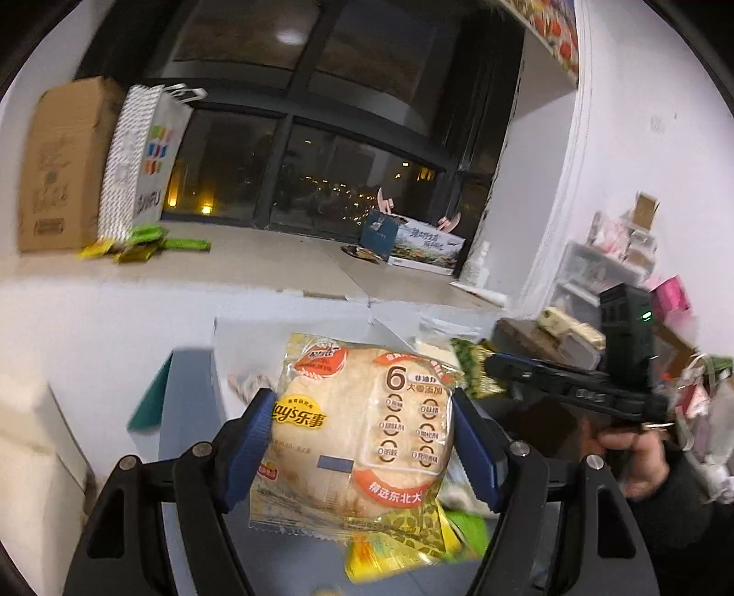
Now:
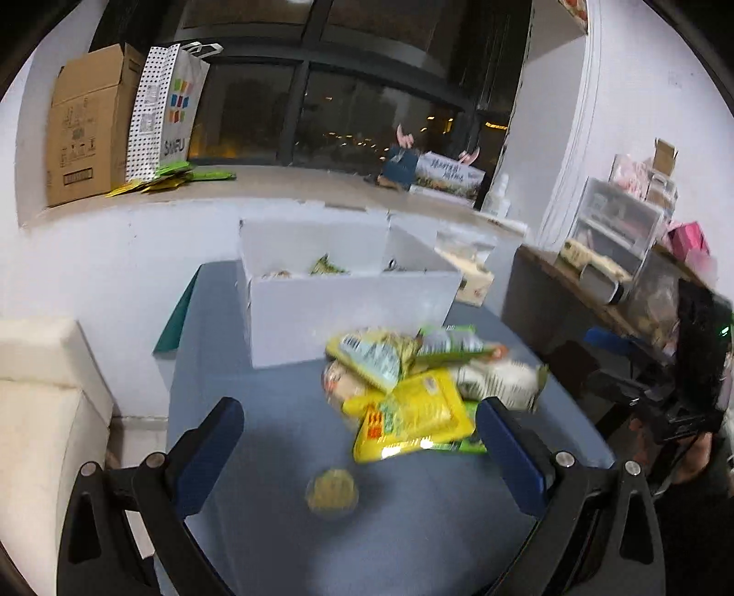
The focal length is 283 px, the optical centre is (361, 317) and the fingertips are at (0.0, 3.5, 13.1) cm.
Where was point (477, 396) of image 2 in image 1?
[460, 507]
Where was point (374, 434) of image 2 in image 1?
[365, 559]
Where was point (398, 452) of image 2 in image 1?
[390, 574]
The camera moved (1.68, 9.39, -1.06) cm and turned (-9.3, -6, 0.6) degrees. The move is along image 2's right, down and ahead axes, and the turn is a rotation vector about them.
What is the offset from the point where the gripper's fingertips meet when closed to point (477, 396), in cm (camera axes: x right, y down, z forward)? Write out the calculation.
Same point in image 1: (460, 507)
Lens distortion: too large to triangulate
Estimated depth ≈ 30.8 cm
Right of the camera ≈ 13.8 cm
Down from the camera ≈ 9.5 cm
From the fingertips = (right, down, depth) − fingertips = (13.8, 9.5, 30.8) − (0.0, 3.5, 13.1) = (13.8, 6.0, 17.7) cm
If I closed now, would that point be between the fingertips? no
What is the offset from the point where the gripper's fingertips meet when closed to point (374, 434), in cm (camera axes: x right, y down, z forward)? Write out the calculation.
Same point in image 1: (365, 559)
Lens distortion: too large to triangulate
Estimated depth ≈ 25.6 cm
Right of the camera ≈ 1.2 cm
Down from the camera ≈ 11.3 cm
From the fingertips = (right, down, depth) − fingertips = (1.2, 11.3, 25.6) − (0.0, 3.5, 13.1) = (1.2, 7.8, 12.5) cm
If I closed now, would that point be between the fingertips? no
